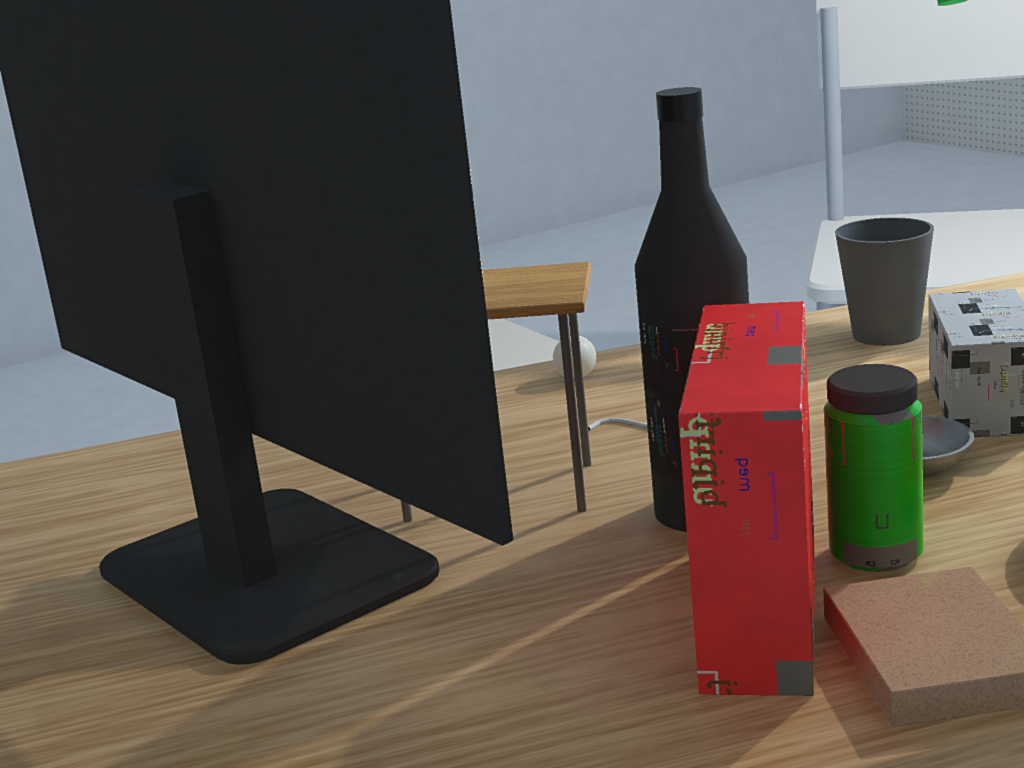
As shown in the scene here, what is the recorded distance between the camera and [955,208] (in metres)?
4.338

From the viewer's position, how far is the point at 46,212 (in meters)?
1.161

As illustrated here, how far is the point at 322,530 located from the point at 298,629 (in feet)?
0.481

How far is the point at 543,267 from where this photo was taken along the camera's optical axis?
1118 millimetres

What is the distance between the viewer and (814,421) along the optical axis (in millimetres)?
1202

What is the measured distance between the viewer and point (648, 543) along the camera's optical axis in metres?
1.027

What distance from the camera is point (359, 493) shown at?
45.78 inches

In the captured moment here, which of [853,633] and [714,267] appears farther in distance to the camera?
[714,267]

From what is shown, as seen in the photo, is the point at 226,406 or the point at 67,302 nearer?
the point at 226,406

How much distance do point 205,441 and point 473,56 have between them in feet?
11.482

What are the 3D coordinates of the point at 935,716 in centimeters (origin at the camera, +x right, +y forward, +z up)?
(22.6, 79.0, -17.7)

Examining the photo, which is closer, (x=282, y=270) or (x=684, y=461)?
(x=684, y=461)

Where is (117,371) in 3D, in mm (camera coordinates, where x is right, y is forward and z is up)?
(-305, 1143, 10)

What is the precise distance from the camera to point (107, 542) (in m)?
1.126

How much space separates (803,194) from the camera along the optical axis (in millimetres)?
4698

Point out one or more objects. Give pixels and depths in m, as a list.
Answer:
- monitor (269, 283): 0.906 m

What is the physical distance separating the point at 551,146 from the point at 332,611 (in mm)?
3703

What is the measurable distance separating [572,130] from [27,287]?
5.596 feet
